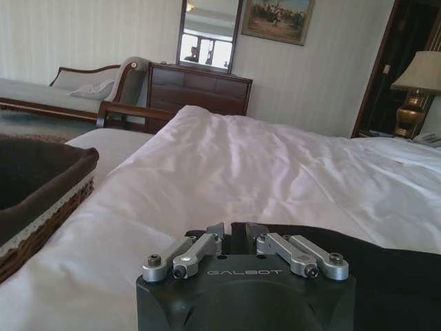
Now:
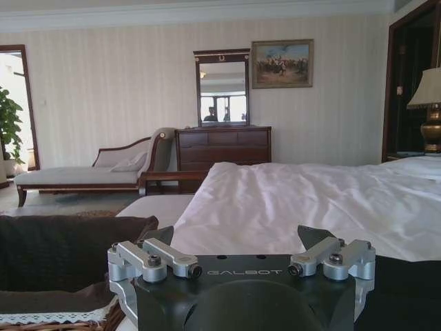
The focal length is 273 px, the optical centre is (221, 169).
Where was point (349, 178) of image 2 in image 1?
[323, 147]
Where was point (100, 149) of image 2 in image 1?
[60, 68]
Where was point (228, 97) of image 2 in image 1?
[213, 40]
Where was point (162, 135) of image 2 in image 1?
[133, 65]
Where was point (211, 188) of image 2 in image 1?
[175, 130]
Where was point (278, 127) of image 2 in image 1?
[259, 82]
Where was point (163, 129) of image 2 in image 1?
[136, 59]
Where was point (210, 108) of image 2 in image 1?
[192, 48]
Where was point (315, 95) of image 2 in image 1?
[304, 56]
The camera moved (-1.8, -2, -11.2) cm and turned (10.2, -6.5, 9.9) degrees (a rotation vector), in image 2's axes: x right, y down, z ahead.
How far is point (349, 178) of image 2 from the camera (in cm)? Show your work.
Same point in image 1: (323, 147)
Lens distortion: small
Corrected for the turn = (323, 147) rotated by (-10.2, 6.5, -9.9) degrees = (358, 175)
Parallax in x = 358 - 349 = 9 px, too small to triangulate
Estimated depth ≈ 130.7 cm
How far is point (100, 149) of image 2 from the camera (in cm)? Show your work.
Same point in image 1: (60, 68)
Lens distortion: small
Corrected for the turn = (60, 68) rotated by (-10.2, 6.5, -9.9) degrees = (95, 148)
Parallax in x = 95 - 100 = -5 px, too small to triangulate
Estimated depth ≈ 378.4 cm
